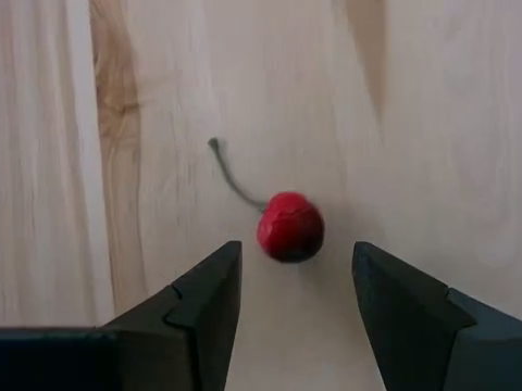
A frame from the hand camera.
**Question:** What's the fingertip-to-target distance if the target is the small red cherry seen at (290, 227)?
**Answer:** 1.1 cm from the fingertips.

